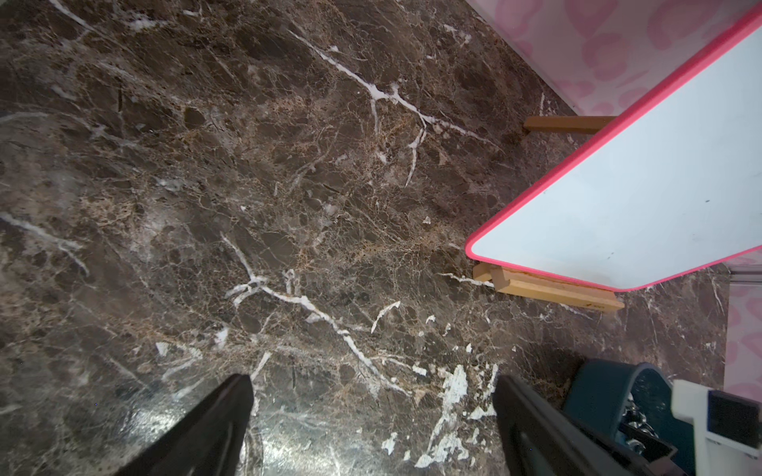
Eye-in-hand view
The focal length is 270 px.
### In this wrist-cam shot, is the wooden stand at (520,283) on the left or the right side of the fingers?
Right.

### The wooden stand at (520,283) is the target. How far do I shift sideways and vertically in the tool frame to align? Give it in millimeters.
Right: 146mm, down: 69mm.

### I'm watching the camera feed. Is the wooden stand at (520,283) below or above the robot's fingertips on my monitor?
Above.

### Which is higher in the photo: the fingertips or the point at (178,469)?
The fingertips.

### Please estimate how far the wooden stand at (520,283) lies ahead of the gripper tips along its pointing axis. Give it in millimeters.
153mm.

